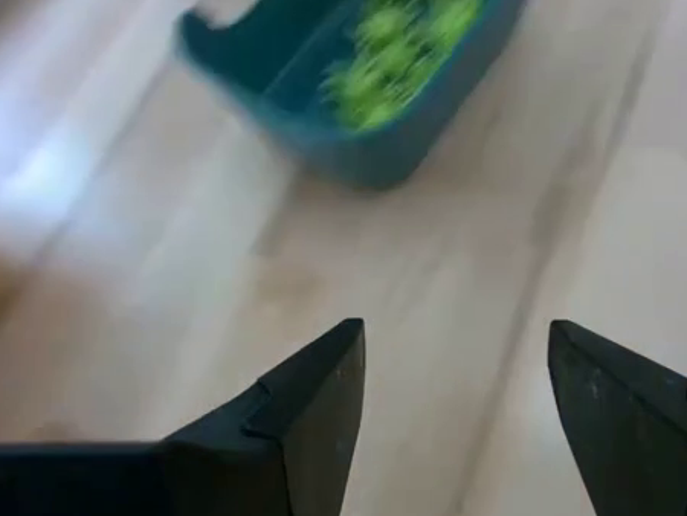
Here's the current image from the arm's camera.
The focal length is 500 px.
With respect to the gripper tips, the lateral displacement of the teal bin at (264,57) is 8 cm left.
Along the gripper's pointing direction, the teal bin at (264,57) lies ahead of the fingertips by 15 cm.
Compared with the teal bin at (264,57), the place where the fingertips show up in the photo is lower.
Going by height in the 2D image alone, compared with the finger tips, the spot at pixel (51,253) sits higher.
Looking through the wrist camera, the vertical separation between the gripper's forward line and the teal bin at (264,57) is 6 cm up.
